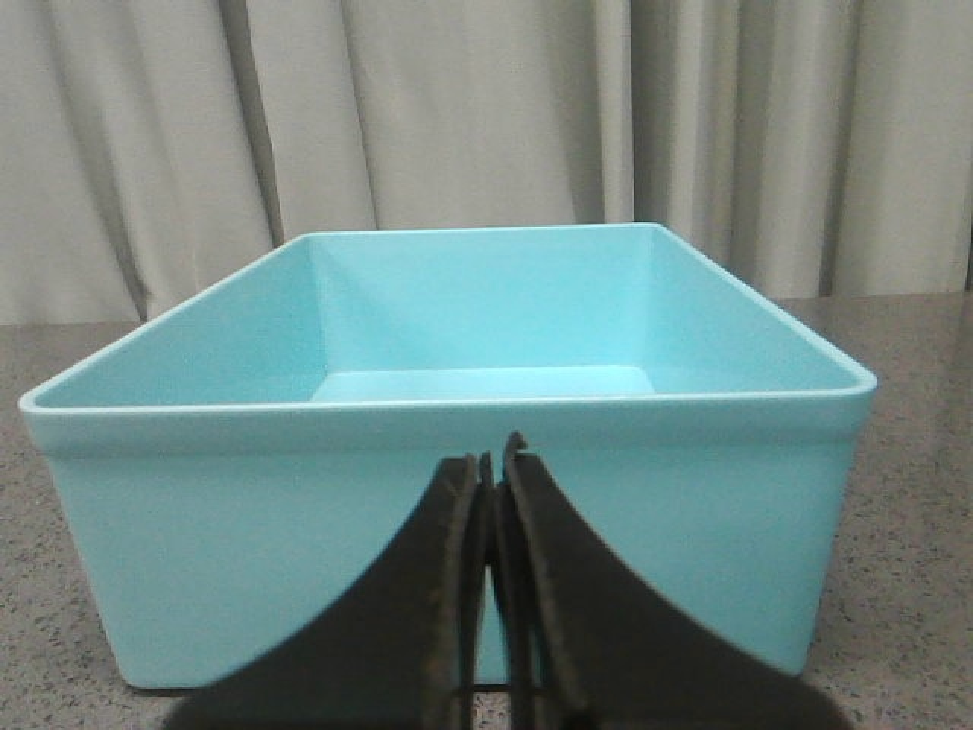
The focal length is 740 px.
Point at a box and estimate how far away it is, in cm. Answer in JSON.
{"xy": [240, 449], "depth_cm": 20.5}
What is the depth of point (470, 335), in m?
0.516
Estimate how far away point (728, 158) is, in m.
0.705
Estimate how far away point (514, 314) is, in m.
0.511
